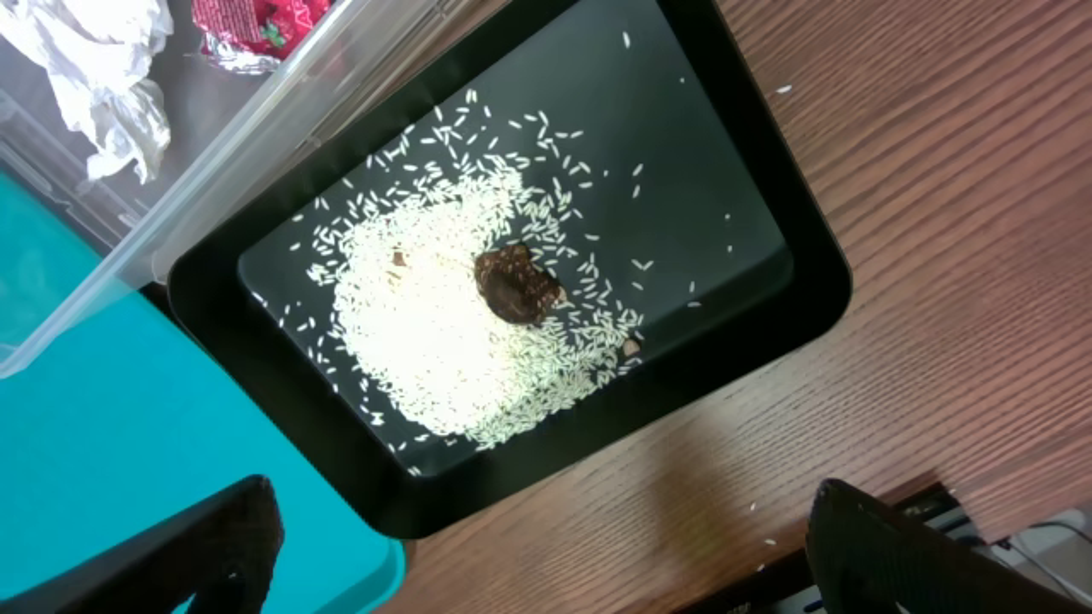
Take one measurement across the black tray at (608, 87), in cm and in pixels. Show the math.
Real size ≈ 27.4 cm
Edge pixels: (244, 386), (768, 115)
Size in pixels = √((768 - 244)² + (386 - 115)²) = 590 px
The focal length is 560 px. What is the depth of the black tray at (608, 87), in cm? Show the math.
Depth = focal length × real size / size in pixels = 560 × 27.4 / 590 = 26.0 cm
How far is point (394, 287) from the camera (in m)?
0.287
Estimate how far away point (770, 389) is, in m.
0.301
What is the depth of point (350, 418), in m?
0.319
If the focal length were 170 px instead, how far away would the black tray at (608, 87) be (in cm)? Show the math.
Depth = focal length × real size / size in pixels = 170 × 27.4 / 590 = 7.9 cm
